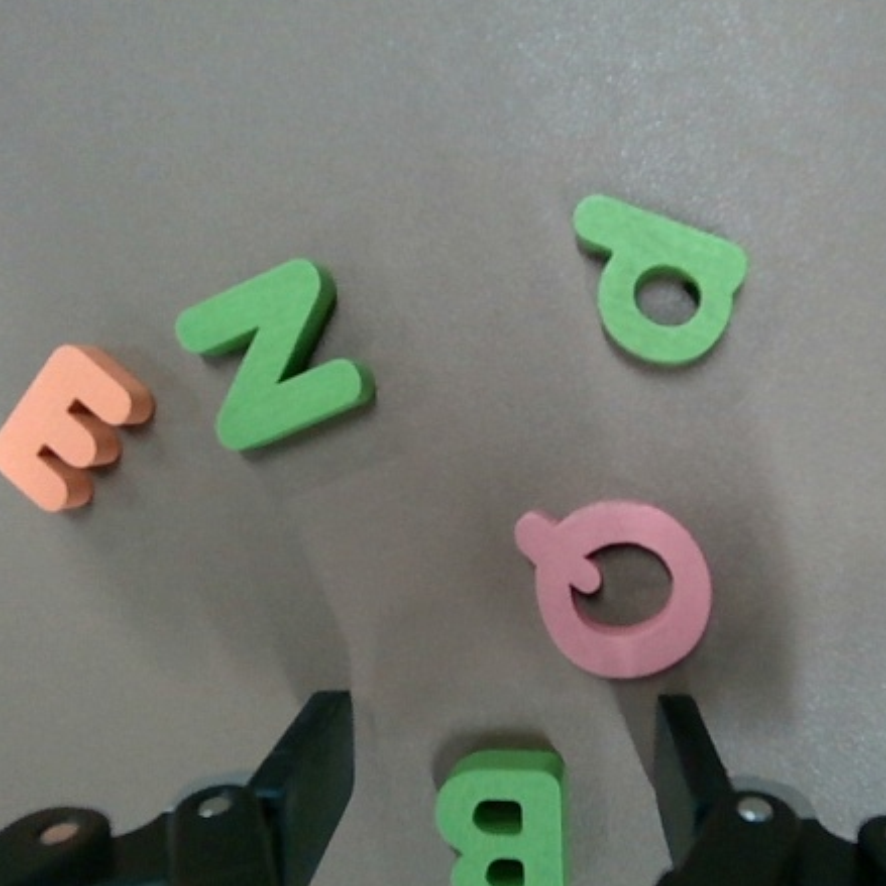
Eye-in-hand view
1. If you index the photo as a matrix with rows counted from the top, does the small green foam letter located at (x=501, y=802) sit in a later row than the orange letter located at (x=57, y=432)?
Yes
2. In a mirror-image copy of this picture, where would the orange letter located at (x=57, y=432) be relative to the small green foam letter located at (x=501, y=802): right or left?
Right
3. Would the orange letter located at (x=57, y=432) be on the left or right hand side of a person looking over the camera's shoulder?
Left
